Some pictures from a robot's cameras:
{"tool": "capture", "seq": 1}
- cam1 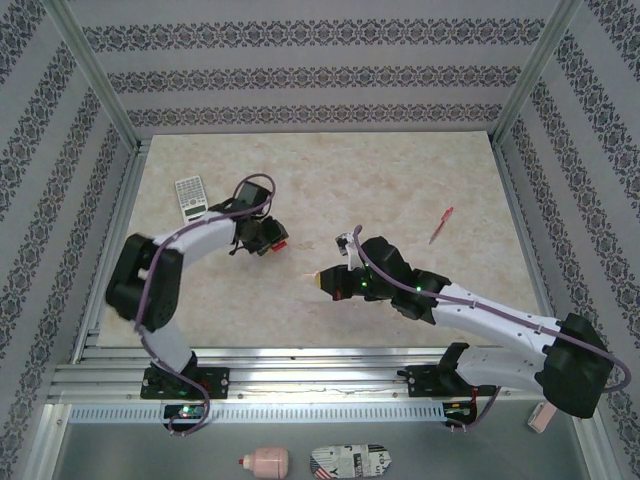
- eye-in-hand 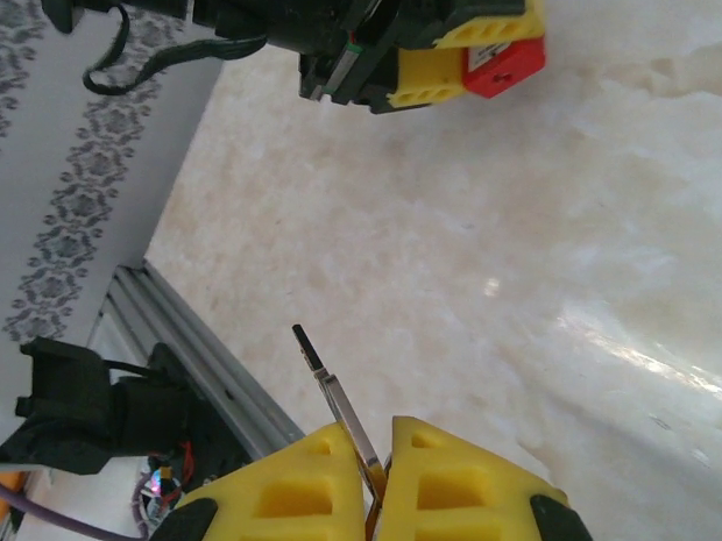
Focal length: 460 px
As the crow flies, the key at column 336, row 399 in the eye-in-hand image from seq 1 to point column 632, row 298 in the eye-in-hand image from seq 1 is 0.174 metres.
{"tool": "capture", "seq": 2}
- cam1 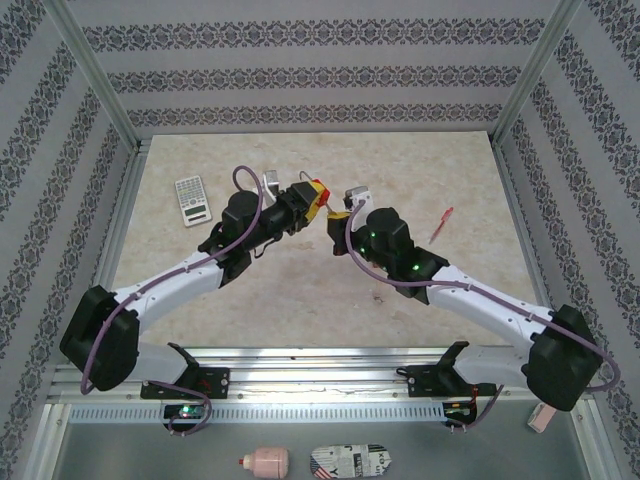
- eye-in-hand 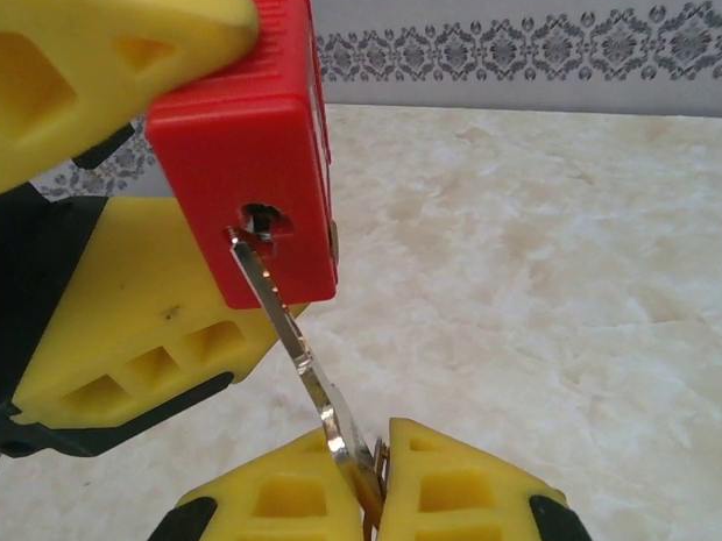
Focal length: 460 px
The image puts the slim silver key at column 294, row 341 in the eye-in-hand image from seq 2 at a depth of 0.068 metres.
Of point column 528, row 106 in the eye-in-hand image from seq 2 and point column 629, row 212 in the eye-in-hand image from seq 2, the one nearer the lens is point column 629, row 212 in the eye-in-hand image from seq 2.
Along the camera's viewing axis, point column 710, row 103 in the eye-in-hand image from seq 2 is 0.449 metres out.
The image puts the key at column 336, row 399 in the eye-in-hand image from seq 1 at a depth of 0.085 metres.
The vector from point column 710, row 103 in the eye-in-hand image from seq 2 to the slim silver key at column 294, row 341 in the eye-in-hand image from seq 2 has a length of 0.549 metres.
